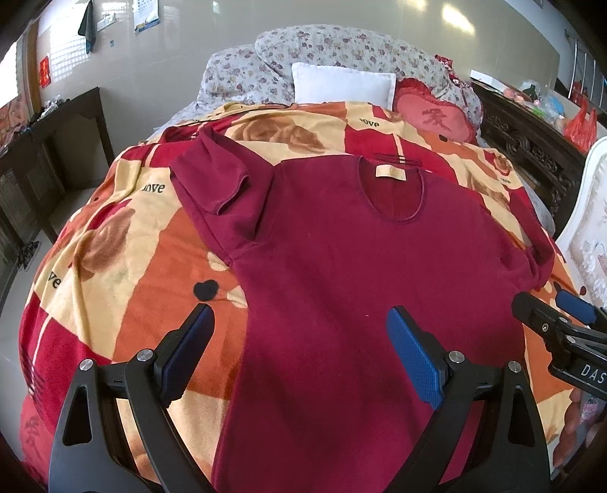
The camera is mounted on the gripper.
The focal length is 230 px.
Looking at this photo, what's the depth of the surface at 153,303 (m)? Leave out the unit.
0.214
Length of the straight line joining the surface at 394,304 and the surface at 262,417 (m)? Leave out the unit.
0.168
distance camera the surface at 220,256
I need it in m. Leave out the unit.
0.243
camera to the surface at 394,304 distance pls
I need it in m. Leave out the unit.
0.226
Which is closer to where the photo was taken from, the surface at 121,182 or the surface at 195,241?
surface at 195,241
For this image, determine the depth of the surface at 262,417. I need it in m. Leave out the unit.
0.153
